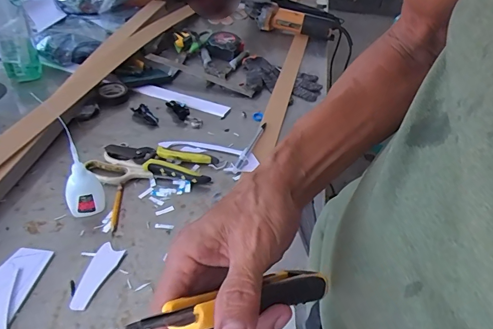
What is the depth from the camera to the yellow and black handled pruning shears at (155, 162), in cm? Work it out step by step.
Opposite edges: (105, 146), (216, 165)
Real size across the view ≈ 17.7 cm
Size in the image = √((216 − 105)² + (165 − 146)²) = 113 px
Focal length ≈ 380 px
Depth = focal length × real size ÷ size in the image = 380 × 17.7 ÷ 113 = 59.5 cm
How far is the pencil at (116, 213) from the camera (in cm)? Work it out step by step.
Opposite edges: (120, 185), (112, 234)
Real size across the view ≈ 6.9 cm
Size in the image = √((120 − 112)² + (234 − 185)²) = 50 px
Depth = focal length × real size ÷ size in the image = 380 × 6.9 ÷ 50 = 52.4 cm
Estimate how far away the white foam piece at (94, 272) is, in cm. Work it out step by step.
Opposite edges: (112, 247), (72, 310)
Real size across the view ≈ 8.6 cm
Size in the image = √((112 − 72)² + (310 − 247)²) = 75 px
Depth = focal length × real size ÷ size in the image = 380 × 8.6 ÷ 75 = 43.6 cm
